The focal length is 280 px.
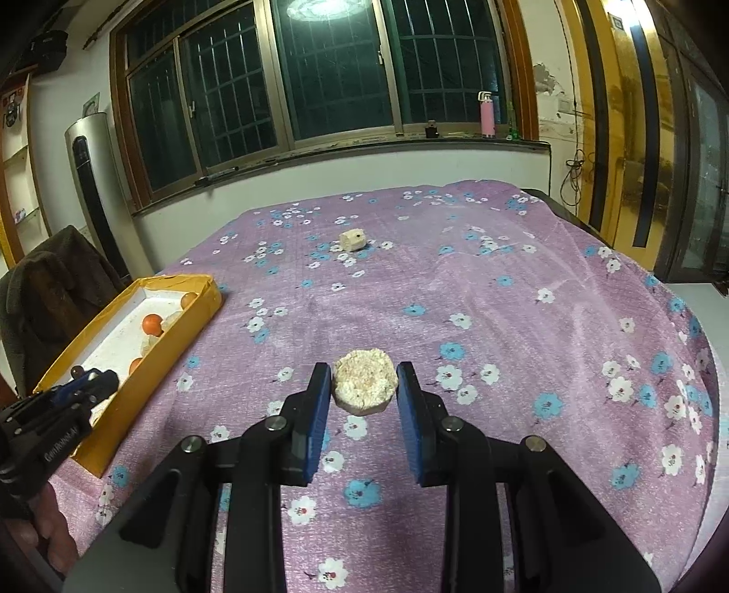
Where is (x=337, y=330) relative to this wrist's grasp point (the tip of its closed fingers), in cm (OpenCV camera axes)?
(-2.5, -0.7, 15.3)

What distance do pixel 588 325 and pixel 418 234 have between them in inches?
11.82

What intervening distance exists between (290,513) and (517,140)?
4.803 feet

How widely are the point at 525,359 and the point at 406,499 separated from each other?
5.87 inches

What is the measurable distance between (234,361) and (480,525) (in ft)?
0.899

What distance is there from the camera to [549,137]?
97.1cm

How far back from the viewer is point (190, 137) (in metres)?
1.289

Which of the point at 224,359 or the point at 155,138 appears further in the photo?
the point at 155,138

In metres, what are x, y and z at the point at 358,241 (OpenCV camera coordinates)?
(-0.004, -0.088, 0.413)

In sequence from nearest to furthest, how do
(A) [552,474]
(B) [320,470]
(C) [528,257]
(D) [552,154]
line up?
1. (A) [552,474]
2. (B) [320,470]
3. (C) [528,257]
4. (D) [552,154]

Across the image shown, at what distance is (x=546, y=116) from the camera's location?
3.007 feet

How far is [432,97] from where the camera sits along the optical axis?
116.2cm

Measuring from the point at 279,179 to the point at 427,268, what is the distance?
4.183 ft

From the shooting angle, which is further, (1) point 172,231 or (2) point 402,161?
(1) point 172,231

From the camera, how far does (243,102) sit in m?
1.279

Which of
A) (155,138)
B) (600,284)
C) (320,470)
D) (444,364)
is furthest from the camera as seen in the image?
(155,138)

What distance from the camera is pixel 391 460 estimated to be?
16.3 centimetres

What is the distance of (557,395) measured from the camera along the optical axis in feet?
0.549

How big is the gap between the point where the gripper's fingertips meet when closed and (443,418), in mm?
57

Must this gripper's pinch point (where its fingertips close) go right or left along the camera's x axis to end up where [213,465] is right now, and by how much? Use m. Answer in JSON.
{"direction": "left", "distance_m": 0.042}

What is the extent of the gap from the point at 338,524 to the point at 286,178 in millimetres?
1488

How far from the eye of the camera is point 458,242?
1.244 feet

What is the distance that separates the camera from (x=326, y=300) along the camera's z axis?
32.8 cm

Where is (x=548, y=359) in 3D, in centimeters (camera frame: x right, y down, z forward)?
(15.9, 5.0, 19.8)

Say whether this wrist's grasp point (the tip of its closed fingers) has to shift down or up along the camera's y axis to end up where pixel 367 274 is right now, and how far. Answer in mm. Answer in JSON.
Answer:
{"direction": "up", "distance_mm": 71}

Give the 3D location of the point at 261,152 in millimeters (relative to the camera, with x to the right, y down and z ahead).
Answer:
(-575, -854, 1385)

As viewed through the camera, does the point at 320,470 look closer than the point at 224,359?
Yes
